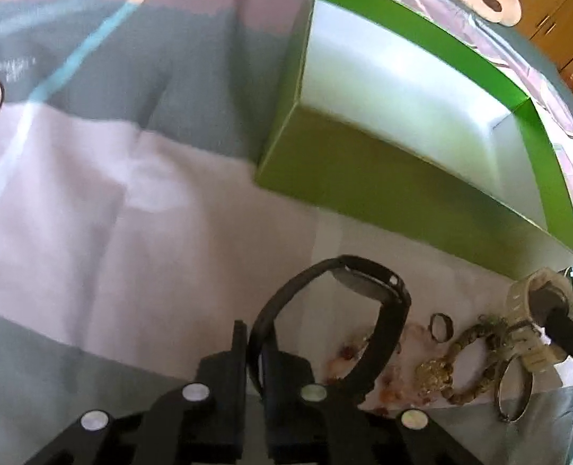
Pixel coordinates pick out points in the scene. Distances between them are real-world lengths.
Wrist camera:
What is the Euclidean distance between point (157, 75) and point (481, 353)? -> ~12.3 inches
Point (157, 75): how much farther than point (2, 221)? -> The gap is 2.7 inches.
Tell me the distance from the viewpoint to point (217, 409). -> 2.9 inches.
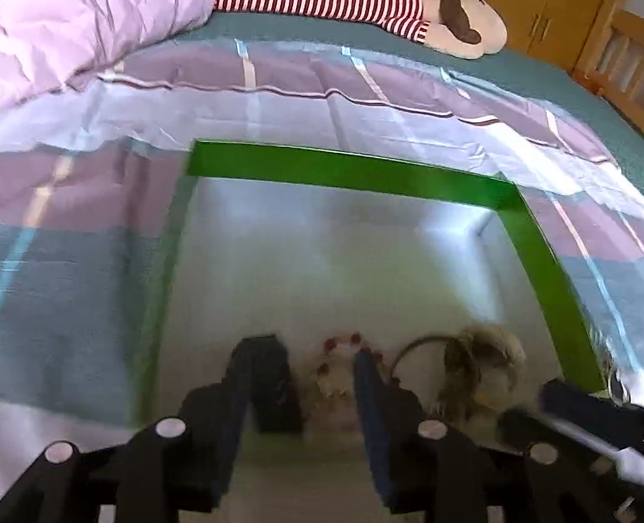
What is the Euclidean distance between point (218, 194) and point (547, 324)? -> ~11.0 inches
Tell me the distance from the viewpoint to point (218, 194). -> 11.4 inches.
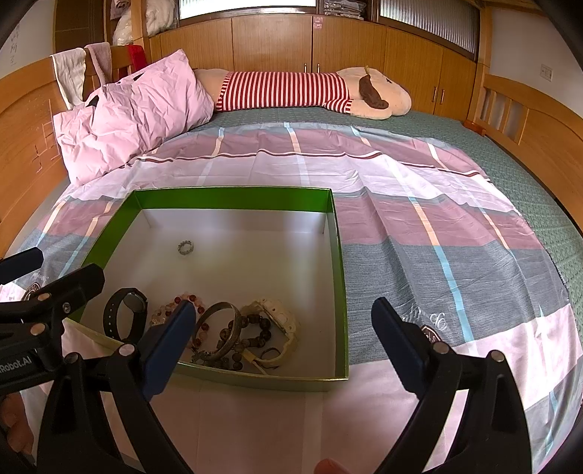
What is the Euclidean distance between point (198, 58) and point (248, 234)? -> ~43.0 inches
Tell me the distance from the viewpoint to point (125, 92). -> 17.7 inches.
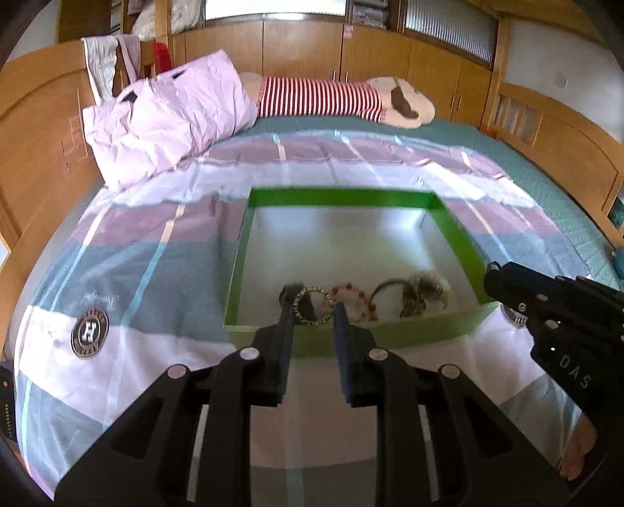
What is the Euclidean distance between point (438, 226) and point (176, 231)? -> ~16.1 inches
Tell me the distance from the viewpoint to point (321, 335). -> 7.3 inches.
